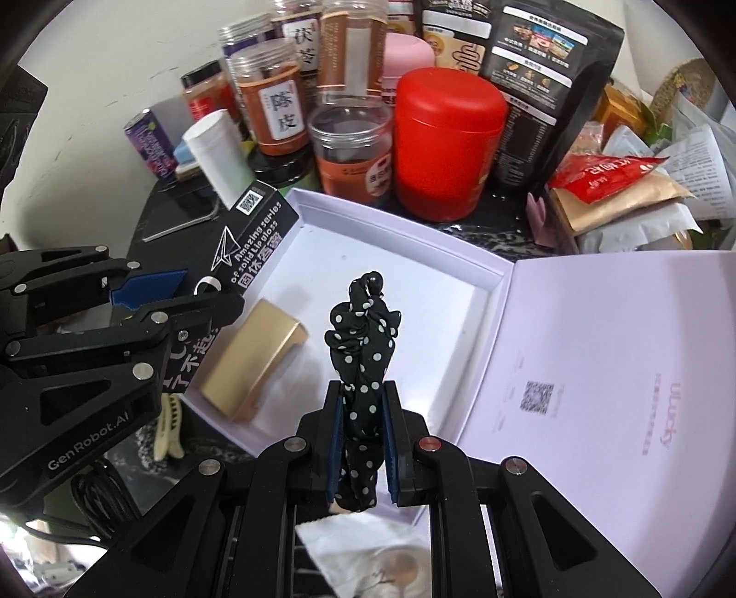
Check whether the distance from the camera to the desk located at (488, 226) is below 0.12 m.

No.

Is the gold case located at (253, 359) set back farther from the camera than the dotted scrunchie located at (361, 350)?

Yes.

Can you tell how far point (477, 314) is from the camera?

Looks like 25.4 cm.

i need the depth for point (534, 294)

Its depth is about 18.0 cm.

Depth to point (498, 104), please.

It's 16.3 cm away.

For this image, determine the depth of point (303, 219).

That's 29.8 cm.

